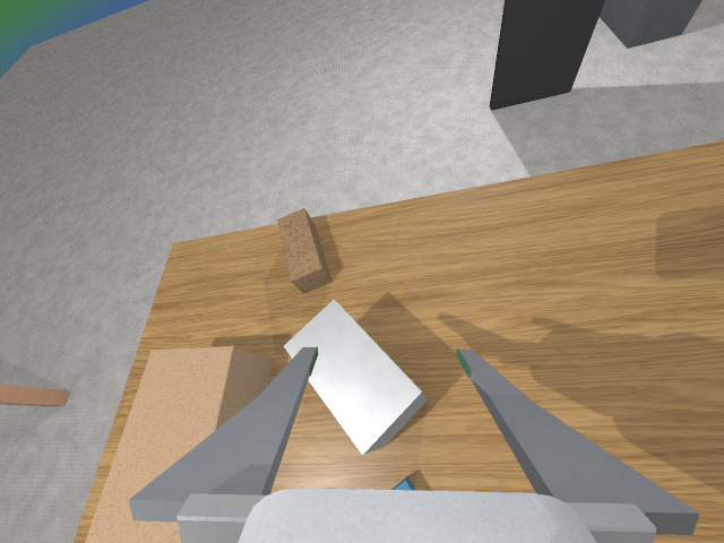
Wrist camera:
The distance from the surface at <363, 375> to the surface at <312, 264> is 139mm.
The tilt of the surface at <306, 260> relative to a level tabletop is 0 deg.
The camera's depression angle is 59 deg.
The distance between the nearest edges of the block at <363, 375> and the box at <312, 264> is 61mm.
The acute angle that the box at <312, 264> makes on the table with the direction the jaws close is 71 deg.
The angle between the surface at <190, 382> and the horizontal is 0 deg.
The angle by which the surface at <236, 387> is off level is 90 deg.
